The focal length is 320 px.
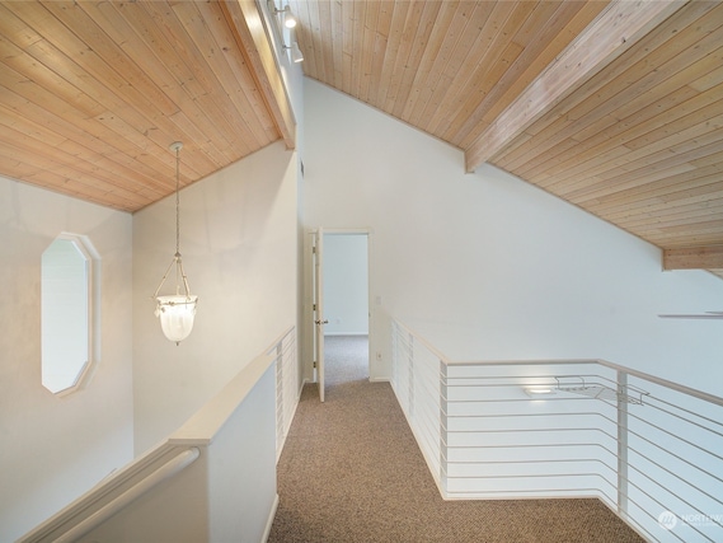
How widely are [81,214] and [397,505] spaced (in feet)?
12.7

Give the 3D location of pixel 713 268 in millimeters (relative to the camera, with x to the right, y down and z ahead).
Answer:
(4231, -30, 4130)

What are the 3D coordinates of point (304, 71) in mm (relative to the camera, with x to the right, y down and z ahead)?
(-794, -2734, 4403)

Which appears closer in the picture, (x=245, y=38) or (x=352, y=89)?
(x=245, y=38)

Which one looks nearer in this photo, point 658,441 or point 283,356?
point 283,356

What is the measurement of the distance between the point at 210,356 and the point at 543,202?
4.76 m

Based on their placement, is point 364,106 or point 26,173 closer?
point 26,173

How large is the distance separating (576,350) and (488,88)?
353 cm

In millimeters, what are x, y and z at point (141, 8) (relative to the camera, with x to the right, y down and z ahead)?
(-1161, -1386, 1649)

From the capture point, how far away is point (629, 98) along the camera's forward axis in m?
2.59

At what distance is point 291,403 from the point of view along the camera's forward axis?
340 cm

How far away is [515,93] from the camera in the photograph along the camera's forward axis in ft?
10.3

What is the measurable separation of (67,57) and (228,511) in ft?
7.93

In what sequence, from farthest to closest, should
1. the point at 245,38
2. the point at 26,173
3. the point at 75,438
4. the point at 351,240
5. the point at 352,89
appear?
the point at 351,240 → the point at 352,89 → the point at 75,438 → the point at 26,173 → the point at 245,38

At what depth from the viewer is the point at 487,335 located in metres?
4.51

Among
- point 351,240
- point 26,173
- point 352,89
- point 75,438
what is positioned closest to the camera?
point 26,173

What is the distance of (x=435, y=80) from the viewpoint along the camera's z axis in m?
3.47

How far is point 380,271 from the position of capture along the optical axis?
4515mm

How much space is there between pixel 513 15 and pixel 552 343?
381cm

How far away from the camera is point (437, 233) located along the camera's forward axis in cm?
454

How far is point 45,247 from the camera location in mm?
2772

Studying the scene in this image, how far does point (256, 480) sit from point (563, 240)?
4.63 m

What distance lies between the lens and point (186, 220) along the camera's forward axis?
3.81 metres
